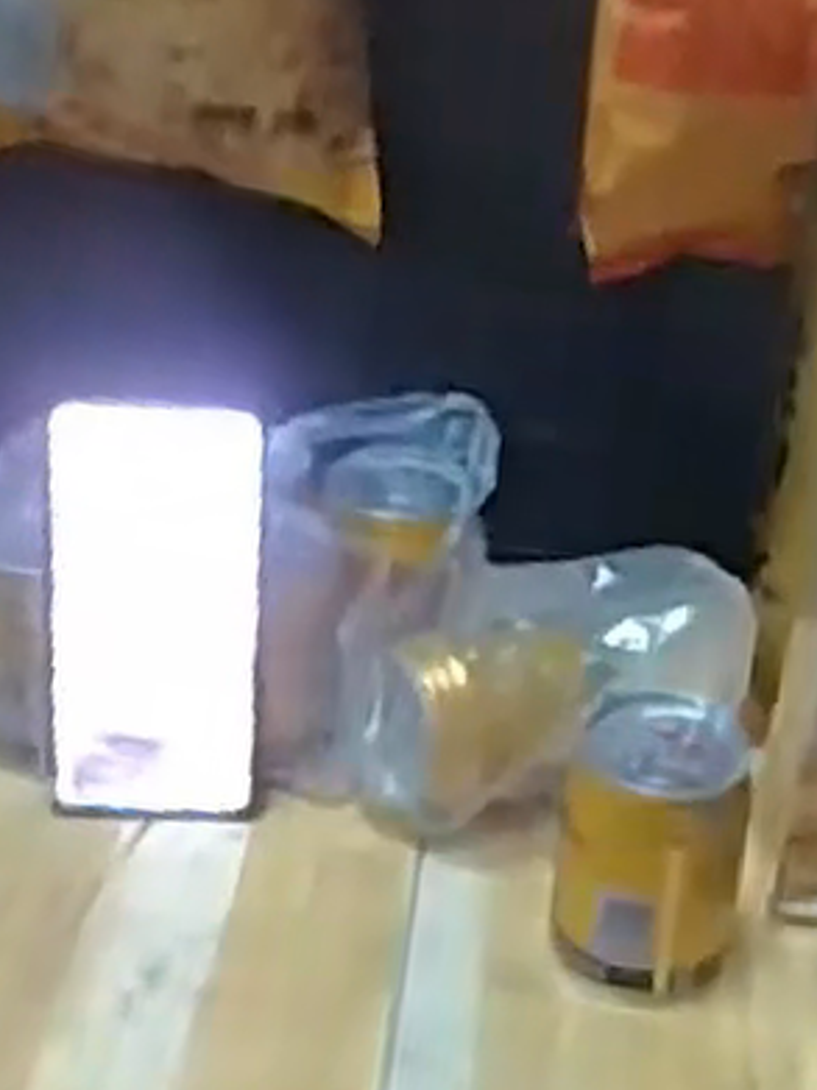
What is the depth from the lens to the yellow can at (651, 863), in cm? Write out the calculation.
Edge pixels: (672, 694), (629, 991)
Physical size across the view ≈ 10.5 cm
Size in the image = √((672 - 629)² + (991 - 694)²) = 300 px
Focal length ≈ 1960 px
Distance from the camera = focal length × physical size / size in the image = 1960 × 10.5 / 300 = 68.6 cm
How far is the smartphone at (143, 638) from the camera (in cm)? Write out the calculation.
Edge pixels: (154, 404), (154, 821)
Physical size across the view ≈ 15.2 cm
Size in the image = 821 - 404 = 417 px
Distance from the camera = focal length × physical size / size in the image = 1960 × 15.2 / 417 = 71.4 cm
